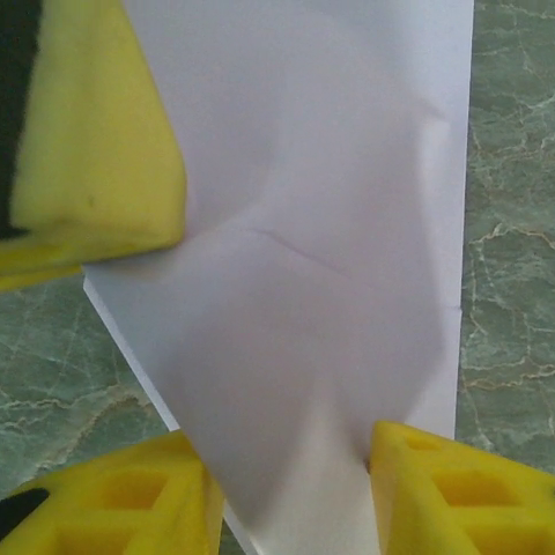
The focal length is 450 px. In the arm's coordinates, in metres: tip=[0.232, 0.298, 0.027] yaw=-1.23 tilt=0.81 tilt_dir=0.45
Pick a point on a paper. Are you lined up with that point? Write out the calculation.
Paper: at (300, 323)
Going straight down, the gripper lands at: (302, 443)
Error right in the image ≈ 0.000 m
Error up in the image ≈ 0.027 m
Image right, in the arm's axes = (cos(yaw), sin(yaw)) = (cos(-1.23), sin(-1.23)) = (0.334, -0.942)
Image up, in the arm's axes = (-sin(yaw), cos(yaw)) = (0.942, 0.334)
Move = error right × image right + error up × image up = 0.000 × (0.334, -0.942) + 0.027 × (0.942, 0.334) = (0.025, 0.009) m
Target = tip + move = (0.232, 0.298) + (0.025, 0.009) = (0.257, 0.307) m
Distance to move = √(0.025² + 0.009²) = 0.027 m
Lined up (within 0.02 m)? 0.027 ≥ 0.02, so no
